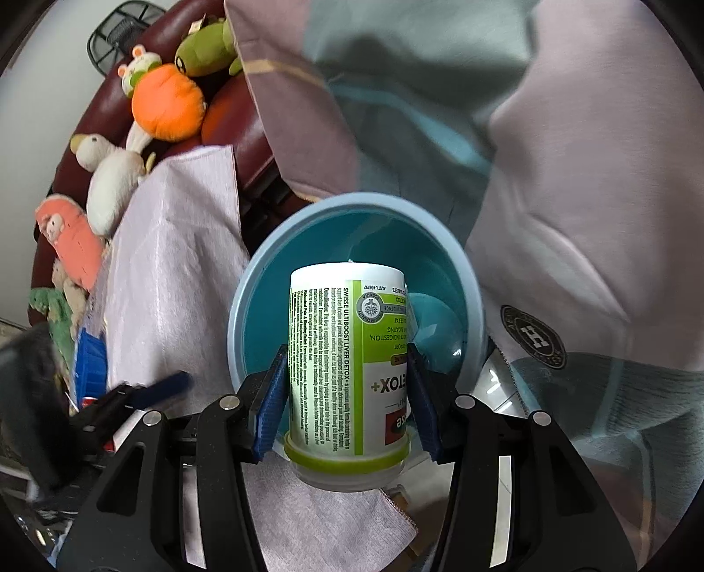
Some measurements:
A grasp on the white supplement bottle requires a jaw opening of about 4.5 centimeters.
